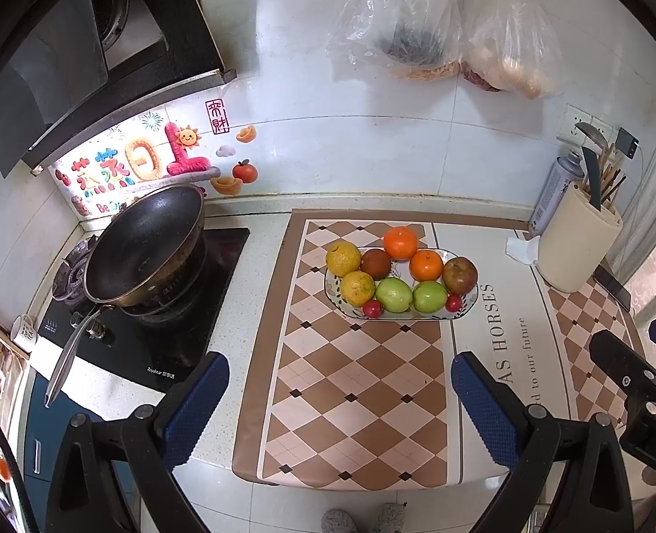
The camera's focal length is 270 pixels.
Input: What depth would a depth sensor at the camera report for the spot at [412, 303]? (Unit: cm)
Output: 43.4 cm
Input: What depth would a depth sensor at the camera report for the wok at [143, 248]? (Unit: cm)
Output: 52.8 cm
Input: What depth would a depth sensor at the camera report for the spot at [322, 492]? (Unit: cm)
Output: 81.7 cm
